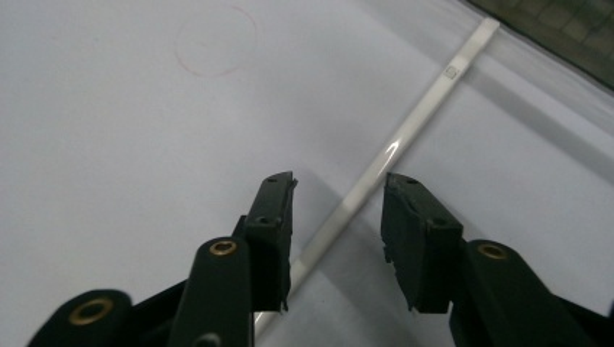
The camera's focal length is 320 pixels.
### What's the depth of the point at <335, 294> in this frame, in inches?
about 4.4 in

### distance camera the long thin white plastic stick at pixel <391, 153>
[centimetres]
about 12.3 cm

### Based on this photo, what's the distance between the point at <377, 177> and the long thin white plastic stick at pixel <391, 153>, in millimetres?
about 11 mm

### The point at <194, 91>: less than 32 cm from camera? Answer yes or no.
yes

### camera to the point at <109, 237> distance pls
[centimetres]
about 12.5 cm

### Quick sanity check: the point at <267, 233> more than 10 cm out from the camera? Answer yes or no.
no

